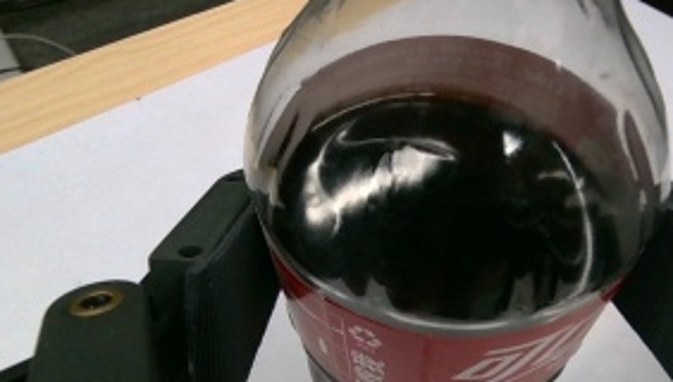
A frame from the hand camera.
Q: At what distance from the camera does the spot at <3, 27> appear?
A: 1492 millimeters
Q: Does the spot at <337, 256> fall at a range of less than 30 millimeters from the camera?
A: No
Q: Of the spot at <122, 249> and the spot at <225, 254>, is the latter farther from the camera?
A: No
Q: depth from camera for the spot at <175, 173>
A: 308 millimeters
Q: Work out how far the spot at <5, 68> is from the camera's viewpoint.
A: 1361 millimeters
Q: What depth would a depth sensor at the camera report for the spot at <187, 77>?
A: 364 millimeters
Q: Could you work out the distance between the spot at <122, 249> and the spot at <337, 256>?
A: 236 millimeters
